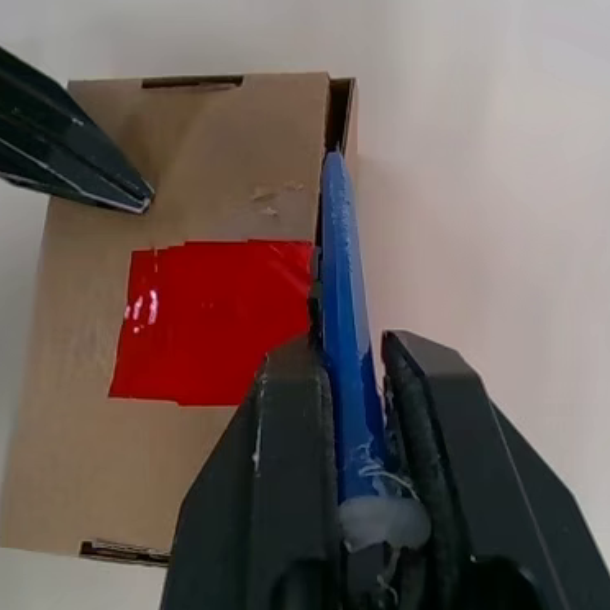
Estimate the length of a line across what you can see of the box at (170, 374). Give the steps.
True span ≈ 12.5 cm
Edge pixels: (140, 561), (218, 77)
Span in pixels = √((218 − 140)² + (561 − 77)²) = 490 px
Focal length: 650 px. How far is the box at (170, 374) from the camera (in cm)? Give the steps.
Depth = focal length × true span ÷ span in pixels = 650 × 12.5 ÷ 490 = 16.6 cm
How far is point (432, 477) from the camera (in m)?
0.066
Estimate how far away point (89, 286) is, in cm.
17.0
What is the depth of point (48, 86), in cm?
17.3
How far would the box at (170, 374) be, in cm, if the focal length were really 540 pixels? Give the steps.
Depth = focal length × true span ÷ span in pixels = 540 × 12.5 ÷ 490 = 13.8 cm
